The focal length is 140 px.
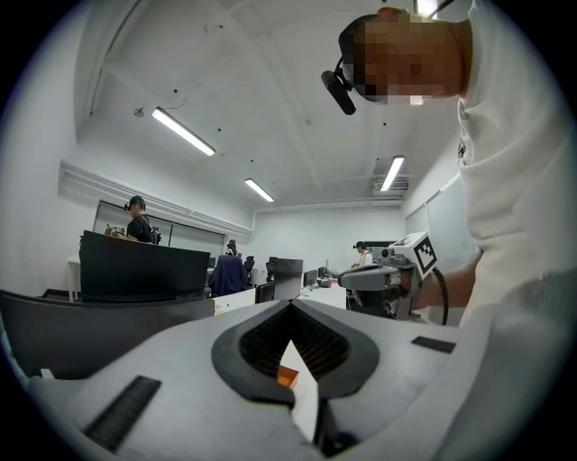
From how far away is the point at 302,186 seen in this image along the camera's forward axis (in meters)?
4.206

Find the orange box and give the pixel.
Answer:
(287, 376)

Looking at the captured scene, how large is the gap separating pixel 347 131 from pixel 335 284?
298.1 centimetres

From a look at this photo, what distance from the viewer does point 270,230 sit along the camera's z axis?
15.401 ft

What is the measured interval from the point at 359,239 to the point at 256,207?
3859mm

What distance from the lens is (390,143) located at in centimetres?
227.7

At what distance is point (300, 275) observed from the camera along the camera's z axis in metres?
1.317

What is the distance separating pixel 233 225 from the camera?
13.093 feet

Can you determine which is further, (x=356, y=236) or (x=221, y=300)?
(x=356, y=236)

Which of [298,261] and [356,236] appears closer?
[298,261]

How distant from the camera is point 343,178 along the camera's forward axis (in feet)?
10.928

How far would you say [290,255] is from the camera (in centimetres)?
423.7

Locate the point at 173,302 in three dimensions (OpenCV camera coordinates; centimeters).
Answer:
(-44.3, 28.5, 39.2)

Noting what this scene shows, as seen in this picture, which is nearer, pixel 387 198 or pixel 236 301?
pixel 236 301

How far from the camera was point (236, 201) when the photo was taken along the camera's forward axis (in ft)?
14.561

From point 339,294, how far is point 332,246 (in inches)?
91.56

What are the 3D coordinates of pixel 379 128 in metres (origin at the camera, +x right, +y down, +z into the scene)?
(1.700, -1.904, 1.904)

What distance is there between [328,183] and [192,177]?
12.613 feet
